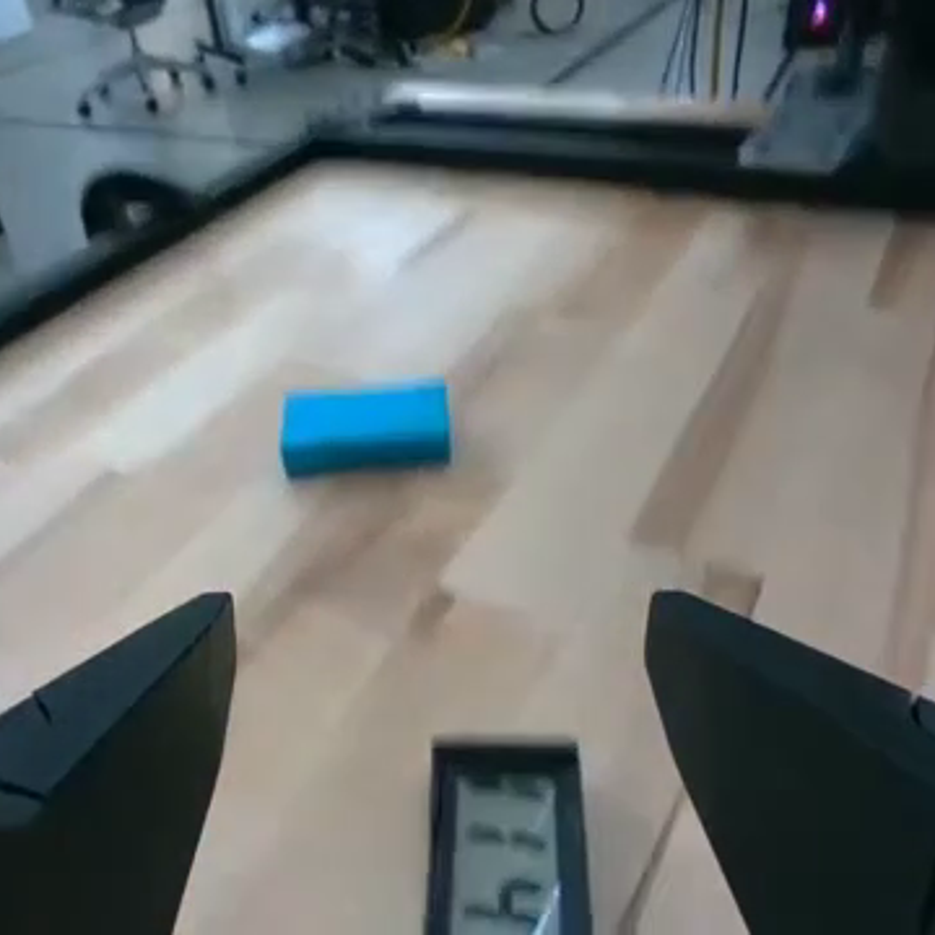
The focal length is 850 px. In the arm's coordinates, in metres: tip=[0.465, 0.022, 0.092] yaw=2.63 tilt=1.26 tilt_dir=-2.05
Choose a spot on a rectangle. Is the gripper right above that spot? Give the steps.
Rectangle: pixel (510, 837)
Where the gripper would land: below the image
Offset right in the image ≈ 0.011 m
Offset up in the image ≈ 0.025 m
Image right, in the arm's axes = (cos(yaw), sin(yaw)) = (cos(2.63), sin(2.63)) = (-0.872, 0.490)
Image up, in the arm's axes = (-sin(yaw), cos(yaw)) = (-0.490, -0.872)
Move = offset right × image right + offset up × image up = 0.011 × (-0.872, 0.490) + 0.025 × (-0.490, -0.872) = (-0.022, -0.016) m
Target = tip + move = (0.465, 0.022) + (-0.022, -0.016) = (0.443, 0.006) m
Length of the move = √((-0.022)² + (-0.016)²) = 0.027 m
Lined up (within 0.02 m)? 0.027 ≥ 0.02, so no
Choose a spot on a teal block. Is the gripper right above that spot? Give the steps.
Teal block: pixel (367, 429)
Where the gripper would land: below the image
Offset right in the image ≈ -0.020 m
Offset up in the image ≈ 0.178 m
Image right, in the arm's axes = (cos(yaw), sin(yaw)) = (cos(2.63), sin(2.63)) = (-0.872, 0.490)
Image up, in the arm's axes = (-sin(yaw), cos(yaw)) = (-0.490, -0.872)
Move = offset right × image right + offset up × image up = -0.020 × (-0.872, 0.490) + 0.178 × (-0.490, -0.872) = (-0.070, -0.165) m
Target = tip + move = (0.465, 0.022) + (-0.070, -0.165) = (0.395, -0.143) m
Length of the move = √((-0.070)² + (-0.165)²) = 0.179 m
Lined up (within 0.02 m)? 0.179 ≥ 0.02, so no
